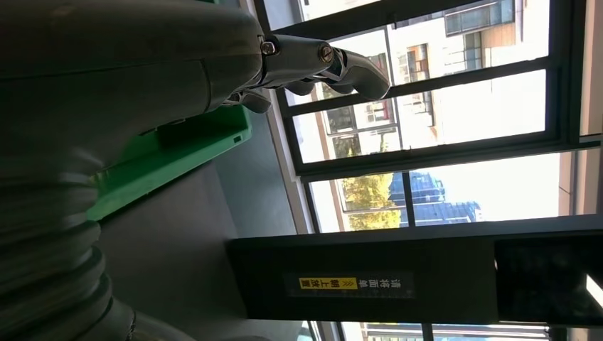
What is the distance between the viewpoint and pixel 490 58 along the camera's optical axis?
257.2cm

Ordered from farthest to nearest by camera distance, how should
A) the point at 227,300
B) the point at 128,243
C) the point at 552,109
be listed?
the point at 552,109 → the point at 227,300 → the point at 128,243

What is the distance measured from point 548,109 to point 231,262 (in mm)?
2995

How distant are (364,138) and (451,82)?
0.917 m

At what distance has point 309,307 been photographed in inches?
19.39

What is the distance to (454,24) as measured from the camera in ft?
8.494

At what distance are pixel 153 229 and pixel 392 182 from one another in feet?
10.120

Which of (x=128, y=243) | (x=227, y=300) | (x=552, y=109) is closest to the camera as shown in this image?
(x=128, y=243)

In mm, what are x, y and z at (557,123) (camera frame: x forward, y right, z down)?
(2515, 2119, -365)

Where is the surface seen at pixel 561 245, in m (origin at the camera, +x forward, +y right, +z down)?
(0.355, 0.303, 0.091)

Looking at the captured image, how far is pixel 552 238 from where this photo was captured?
1.167 ft

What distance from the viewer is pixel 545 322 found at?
0.389m

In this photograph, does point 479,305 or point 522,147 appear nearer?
point 479,305

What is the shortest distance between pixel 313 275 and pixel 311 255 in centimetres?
3.5

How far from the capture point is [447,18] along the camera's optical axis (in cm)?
259.1

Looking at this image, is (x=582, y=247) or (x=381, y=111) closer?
(x=582, y=247)

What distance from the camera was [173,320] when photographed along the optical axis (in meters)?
0.365

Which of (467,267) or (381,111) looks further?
(381,111)

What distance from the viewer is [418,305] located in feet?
1.426

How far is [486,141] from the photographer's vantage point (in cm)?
271.0

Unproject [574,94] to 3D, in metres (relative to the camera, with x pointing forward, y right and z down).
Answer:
(2.356, 2.111, -0.574)

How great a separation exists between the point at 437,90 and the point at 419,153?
1.954 ft

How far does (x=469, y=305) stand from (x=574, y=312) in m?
0.114
